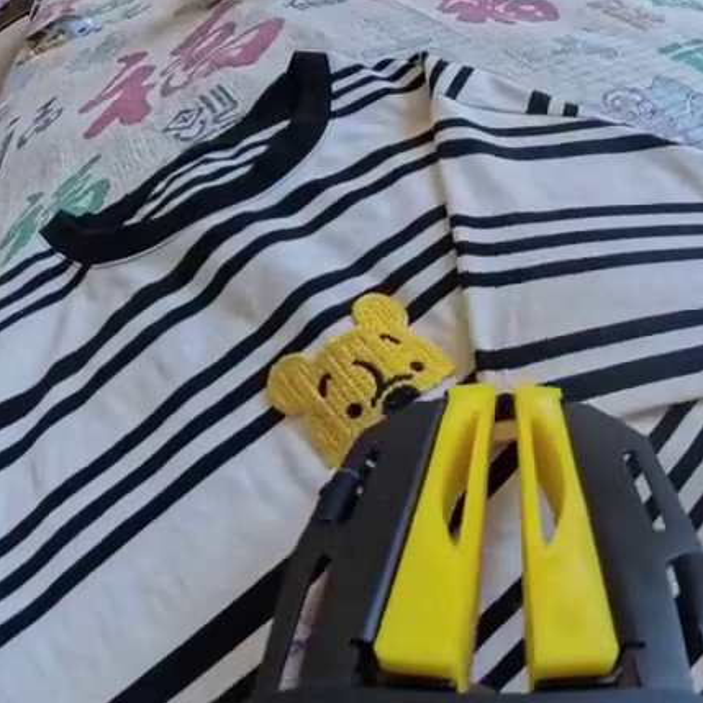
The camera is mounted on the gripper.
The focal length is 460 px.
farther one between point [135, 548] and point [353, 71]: point [353, 71]
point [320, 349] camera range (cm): 19
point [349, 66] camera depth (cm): 31
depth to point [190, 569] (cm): 17
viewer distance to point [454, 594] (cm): 7
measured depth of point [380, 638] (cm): 6
